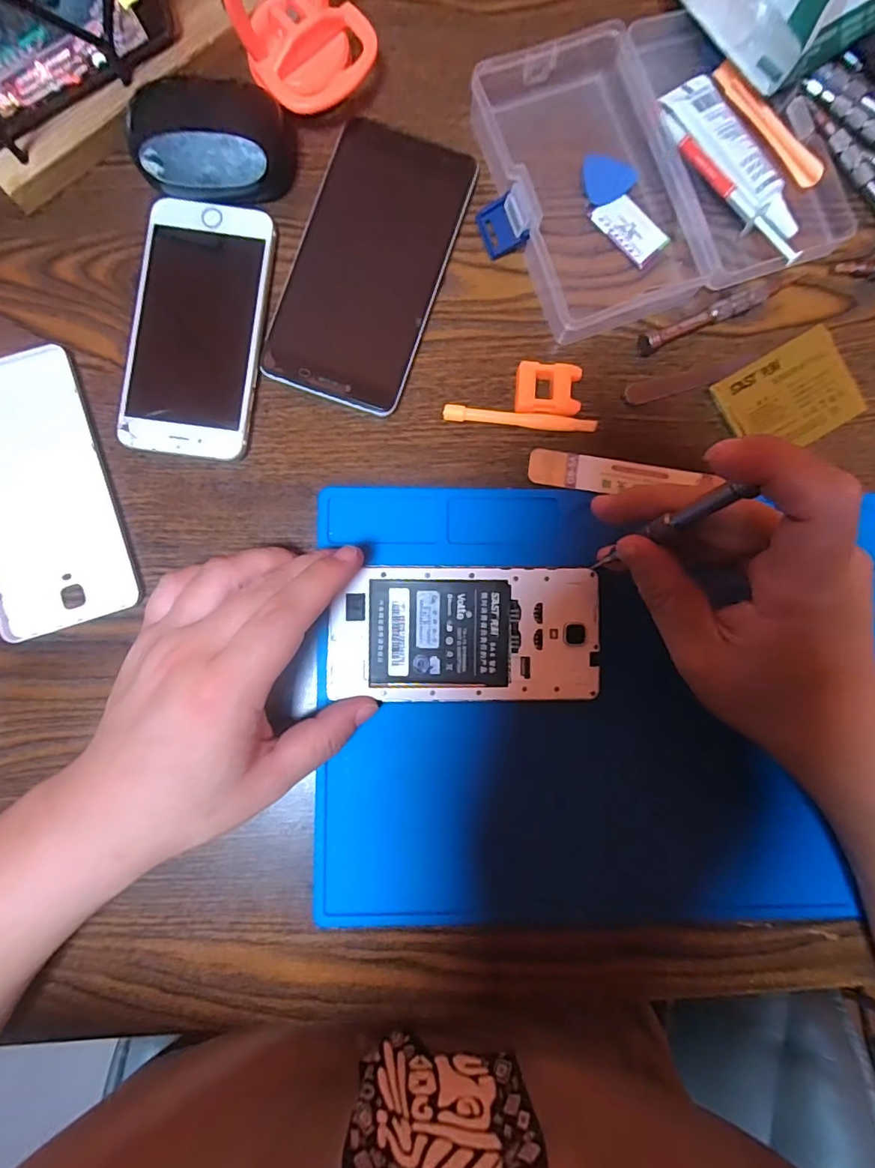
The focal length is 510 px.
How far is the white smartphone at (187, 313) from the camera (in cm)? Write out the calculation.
Edge pixels: (215, 204), (179, 456)
Physical size across the line of sight ≈ 13.5 cm
Size in the image = √((215 − 179)² + (456 − 204)²) = 255 px
Distance from the camera = focal length × physical size / size in the image = 510 × 13.5 / 255 = 27.0 cm
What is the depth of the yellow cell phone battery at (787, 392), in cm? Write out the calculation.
Edge pixels: (731, 431), (846, 366)
Physical size across the line of sight ≈ 7.4 cm
Size in the image = √((846 − 731)² + (431 − 366)²) = 132 px
Distance from the camera = focal length × physical size / size in the image = 510 × 7.4 / 132 = 28.6 cm
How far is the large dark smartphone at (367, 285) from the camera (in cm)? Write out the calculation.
Edge pixels: (416, 137), (322, 398)
Physical size across the line of sight ≈ 14.9 cm
Size in the image = √((416 − 322)² + (398 − 137)²) = 277 px
Distance from the camera = focal length × physical size / size in the image = 510 × 14.9 / 277 = 27.4 cm
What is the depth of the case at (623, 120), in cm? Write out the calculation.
Edge pixels: (528, 270), (833, 165)
Physical size across the line of sight ≈ 17.5 cm
Size in the image = √((833 − 528)² + (270 − 165)²) = 323 px
Distance from the camera = focal length × physical size / size in the image = 510 × 17.5 / 323 = 27.6 cm
